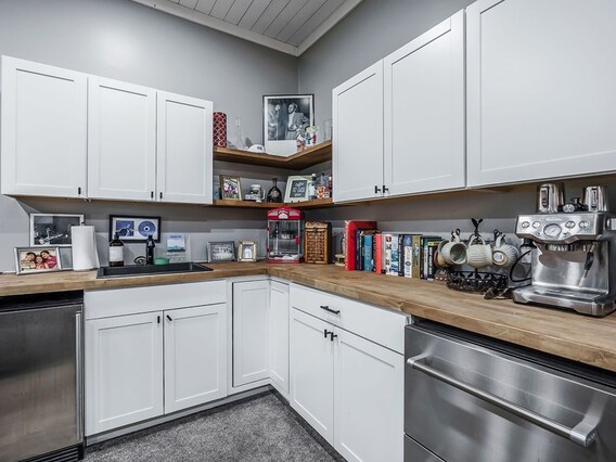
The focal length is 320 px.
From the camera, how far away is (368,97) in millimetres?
1964

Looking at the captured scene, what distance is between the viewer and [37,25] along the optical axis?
2176mm

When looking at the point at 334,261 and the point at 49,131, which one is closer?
the point at 49,131

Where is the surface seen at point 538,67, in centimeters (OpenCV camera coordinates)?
(87, -61, 120)

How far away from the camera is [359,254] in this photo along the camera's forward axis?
2.21 meters

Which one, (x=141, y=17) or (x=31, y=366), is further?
(x=141, y=17)

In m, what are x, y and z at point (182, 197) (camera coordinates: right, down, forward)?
(-0.94, -0.25, 2.37)

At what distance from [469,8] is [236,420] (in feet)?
8.48

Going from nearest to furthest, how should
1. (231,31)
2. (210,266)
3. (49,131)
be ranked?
(49,131), (210,266), (231,31)

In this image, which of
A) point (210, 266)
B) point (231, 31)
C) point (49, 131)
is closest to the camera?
point (49, 131)

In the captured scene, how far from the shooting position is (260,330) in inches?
89.7

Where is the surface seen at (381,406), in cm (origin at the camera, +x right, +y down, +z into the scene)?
(31, 75, 136)

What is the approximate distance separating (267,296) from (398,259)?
0.97m

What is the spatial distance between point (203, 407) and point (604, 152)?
8.03 feet

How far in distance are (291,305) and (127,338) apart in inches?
38.4

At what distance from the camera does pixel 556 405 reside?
32.1 inches

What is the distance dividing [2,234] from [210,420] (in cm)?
184

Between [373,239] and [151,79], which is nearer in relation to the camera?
[373,239]

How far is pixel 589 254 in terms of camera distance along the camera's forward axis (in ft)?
3.71

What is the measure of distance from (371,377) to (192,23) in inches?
121

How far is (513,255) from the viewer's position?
1.46 meters

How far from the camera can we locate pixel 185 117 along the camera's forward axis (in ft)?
7.76

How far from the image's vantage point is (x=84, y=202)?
2.27 meters
